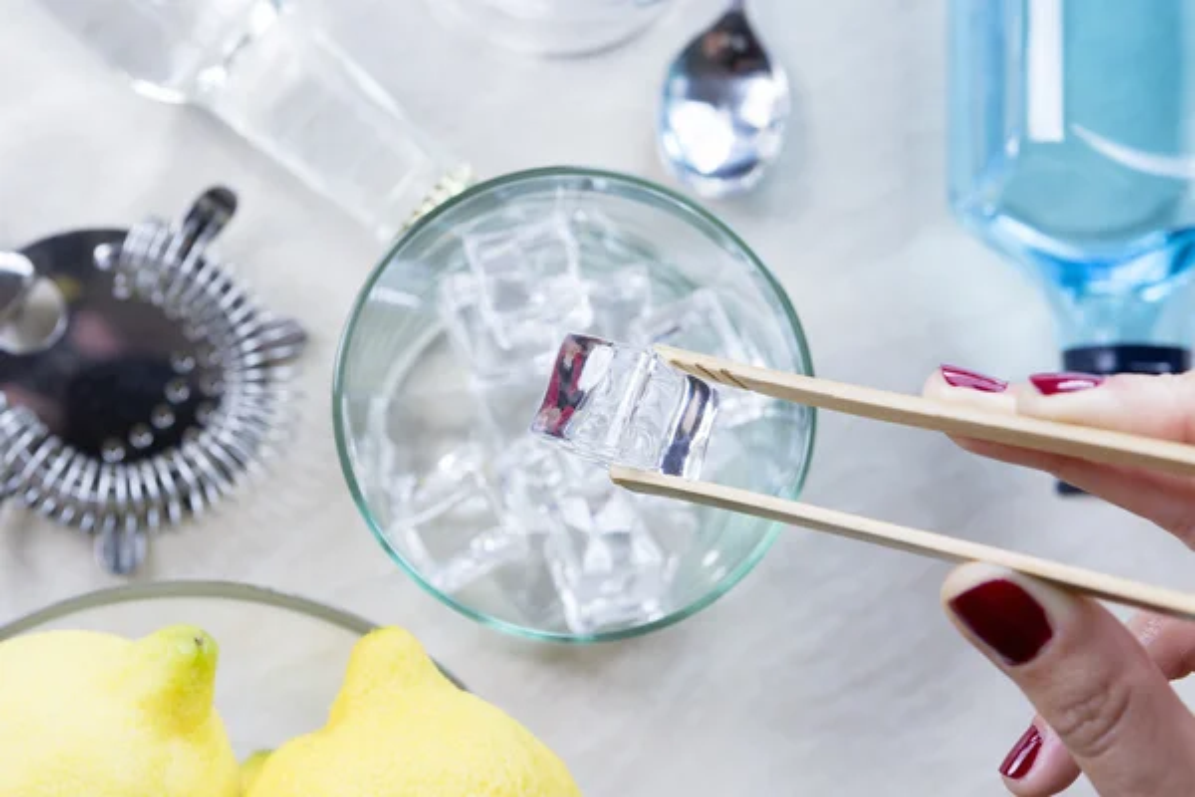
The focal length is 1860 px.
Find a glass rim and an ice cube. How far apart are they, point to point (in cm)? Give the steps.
Glass rim: at (676, 206), depth: about 35.1 cm
Ice cube: at (626, 407), depth: about 29.1 cm
Gap across the image: about 3.9 cm
Depth gap = 35.1 - 29.1 = 6.0 cm
Straight-line distance = sqrt(gap across the image^2 + depth gap^2) = sqrt(3.9^2 + 6.0^2) = 7.2 cm
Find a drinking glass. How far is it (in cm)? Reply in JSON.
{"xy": [496, 395], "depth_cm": 37.3}
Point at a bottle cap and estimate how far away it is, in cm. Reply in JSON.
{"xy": [1122, 365], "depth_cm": 34.9}
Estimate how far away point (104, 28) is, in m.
0.372
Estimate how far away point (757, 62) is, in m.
0.377
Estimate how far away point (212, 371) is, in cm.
36.9
